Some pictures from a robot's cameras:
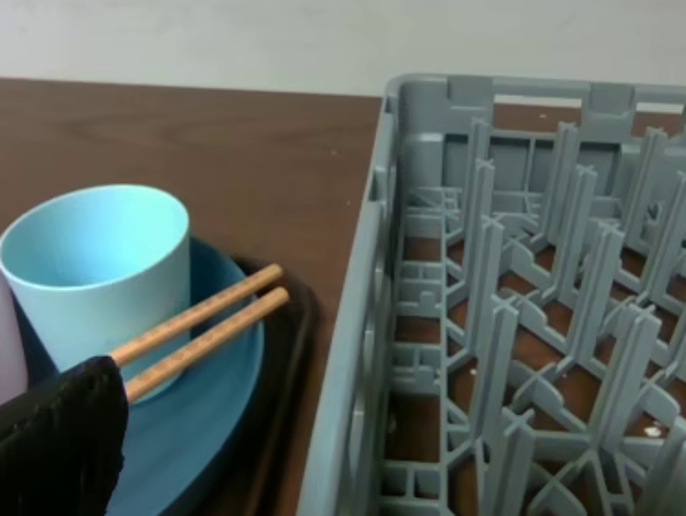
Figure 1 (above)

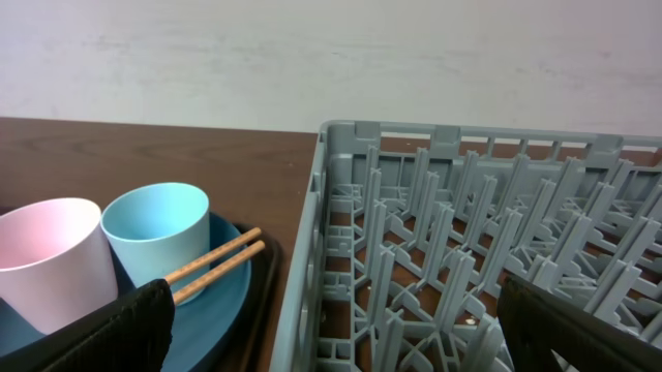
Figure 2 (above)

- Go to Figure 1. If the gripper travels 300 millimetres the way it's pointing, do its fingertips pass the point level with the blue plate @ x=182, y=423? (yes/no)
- yes
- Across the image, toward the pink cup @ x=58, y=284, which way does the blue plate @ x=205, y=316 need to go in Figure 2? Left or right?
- left
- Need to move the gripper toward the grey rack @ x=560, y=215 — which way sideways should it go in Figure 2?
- right
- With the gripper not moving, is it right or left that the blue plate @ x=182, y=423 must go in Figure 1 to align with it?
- right
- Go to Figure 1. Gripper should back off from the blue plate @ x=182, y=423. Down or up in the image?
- up
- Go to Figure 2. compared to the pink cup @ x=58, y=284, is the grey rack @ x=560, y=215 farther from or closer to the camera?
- farther
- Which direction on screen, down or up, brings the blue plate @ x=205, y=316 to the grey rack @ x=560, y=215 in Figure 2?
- up
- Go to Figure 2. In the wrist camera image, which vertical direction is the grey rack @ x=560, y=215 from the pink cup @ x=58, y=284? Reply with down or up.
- up
